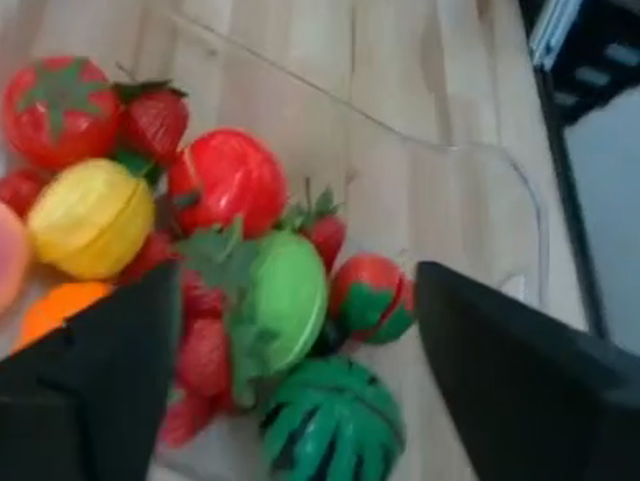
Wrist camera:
to get centred horizontally in the frame, the tomato at pixel (x=58, y=111) needs to go right.
To sit at the horizontal centre of the frame, the red toy strawberry at pixel (x=153, y=129) should move right.
